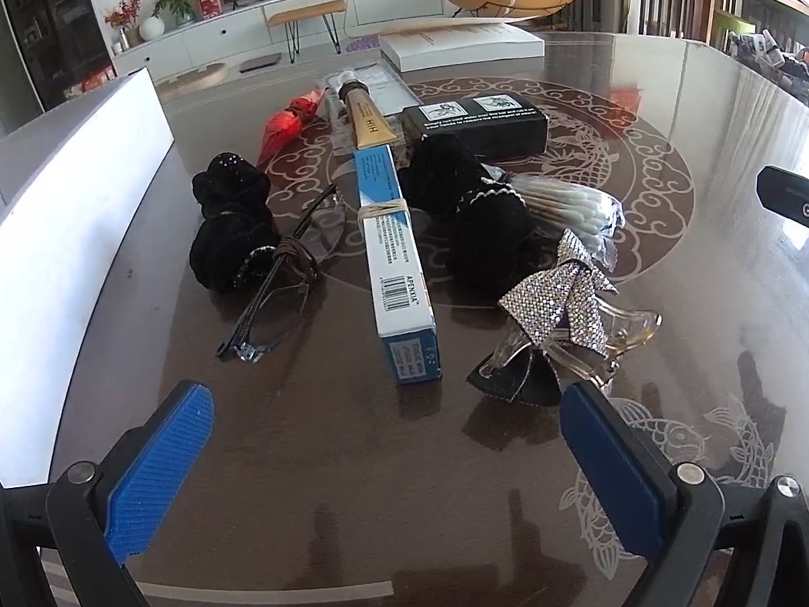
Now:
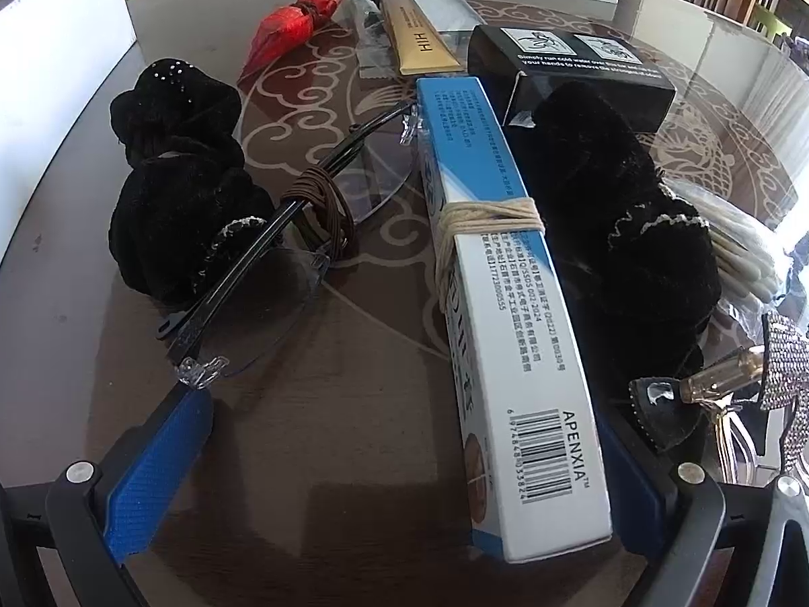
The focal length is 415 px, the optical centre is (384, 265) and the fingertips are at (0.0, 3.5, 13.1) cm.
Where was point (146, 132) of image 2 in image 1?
[213, 199]
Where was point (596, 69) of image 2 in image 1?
[480, 120]
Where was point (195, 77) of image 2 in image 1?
[244, 165]
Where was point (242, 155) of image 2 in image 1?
[269, 211]
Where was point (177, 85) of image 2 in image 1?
[234, 170]
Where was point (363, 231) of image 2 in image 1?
[336, 241]
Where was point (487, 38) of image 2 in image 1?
[409, 116]
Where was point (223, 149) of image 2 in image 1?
[256, 210]
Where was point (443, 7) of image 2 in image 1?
[391, 95]
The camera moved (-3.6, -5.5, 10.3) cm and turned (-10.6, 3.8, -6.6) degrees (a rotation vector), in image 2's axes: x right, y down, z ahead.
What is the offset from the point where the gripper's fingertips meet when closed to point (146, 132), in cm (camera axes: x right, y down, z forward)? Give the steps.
In image 1: (213, 199)
Lens distortion: too large to triangulate
Estimated depth: about 13.9 cm
Right of the camera: about -9.4 cm
Down from the camera: about -5.3 cm
From the fingertips = (right, down, depth) - fingertips = (-9.4, -5.3, 13.9) - (0.0, 3.5, 13.1) = (-9.4, -8.8, 0.8) cm
Would the fingertips close on that exact spot? no
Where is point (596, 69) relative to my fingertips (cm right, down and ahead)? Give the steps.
In image 1: (480, 120)
Lens distortion: too large to triangulate
Estimated depth: about 16.6 cm
Right of the camera: about 10.3 cm
Down from the camera: about -9.5 cm
From the fingertips = (right, down, depth) - fingertips = (10.3, -9.5, 16.6) - (0.0, 3.5, 13.1) = (10.3, -13.0, 3.5) cm
Would the fingertips close on that exact spot? no
